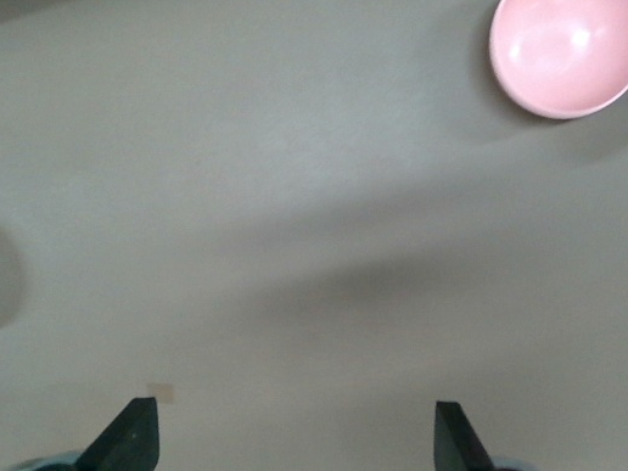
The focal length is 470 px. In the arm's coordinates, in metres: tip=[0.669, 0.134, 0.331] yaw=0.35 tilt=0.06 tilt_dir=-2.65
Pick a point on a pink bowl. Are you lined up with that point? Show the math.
Pink bowl: at (572, 34)
Where the gripper would land: (337, 256)
Offset right in the image ~ 0.222 m
Offset up in the image ~ 0.212 m
Image right, in the arm's axes = (cos(yaw), sin(yaw)) = (cos(0.35), sin(0.35)) = (0.939, 0.343)
Image up, in the arm's axes = (-sin(yaw), cos(yaw)) = (-0.343, 0.939)
Move = offset right * image right + offset up * image up = 0.222 * (0.939, 0.343) + 0.212 * (-0.343, 0.939) = (0.136, 0.275) m
New position = tip + move = (0.669, 0.134) + (0.136, 0.275) = (0.805, 0.409) m
Length of the move = sqrt(0.136**2 + 0.275**2) = 0.307 m
Lined up (within 0.02 m)? 0.307 >= 0.02, so no
